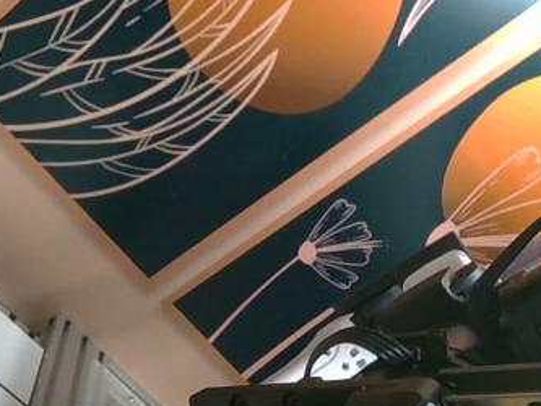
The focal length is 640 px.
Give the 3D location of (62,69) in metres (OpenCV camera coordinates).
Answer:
(-0.206, -0.132, 0.636)

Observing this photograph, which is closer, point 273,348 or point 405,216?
point 405,216

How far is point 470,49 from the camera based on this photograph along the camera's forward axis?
2.242 ft

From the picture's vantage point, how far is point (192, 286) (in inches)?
29.60

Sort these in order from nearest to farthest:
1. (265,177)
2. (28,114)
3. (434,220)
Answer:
(28,114)
(265,177)
(434,220)

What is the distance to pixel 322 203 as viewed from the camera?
734 millimetres

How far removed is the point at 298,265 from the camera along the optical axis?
0.76m

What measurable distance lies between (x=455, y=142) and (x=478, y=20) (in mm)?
126

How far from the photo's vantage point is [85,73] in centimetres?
64.1

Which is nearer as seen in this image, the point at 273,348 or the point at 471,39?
the point at 471,39

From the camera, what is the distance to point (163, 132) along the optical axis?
2.213ft

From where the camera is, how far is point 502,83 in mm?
703

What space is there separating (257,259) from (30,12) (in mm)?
355

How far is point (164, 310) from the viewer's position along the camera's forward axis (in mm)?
758

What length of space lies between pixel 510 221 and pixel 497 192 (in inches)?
1.75

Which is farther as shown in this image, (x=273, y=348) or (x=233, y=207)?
(x=273, y=348)

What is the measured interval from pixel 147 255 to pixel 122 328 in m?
0.10

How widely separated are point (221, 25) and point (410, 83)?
20.4 centimetres

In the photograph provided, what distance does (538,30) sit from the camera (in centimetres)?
68.4

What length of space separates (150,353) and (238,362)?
113 mm

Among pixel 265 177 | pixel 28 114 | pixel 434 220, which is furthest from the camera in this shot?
pixel 434 220

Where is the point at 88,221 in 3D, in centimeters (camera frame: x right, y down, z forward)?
(-20.1, 2.1, 70.0)

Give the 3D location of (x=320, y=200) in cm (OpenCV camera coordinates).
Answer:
(5.5, -0.2, 73.1)
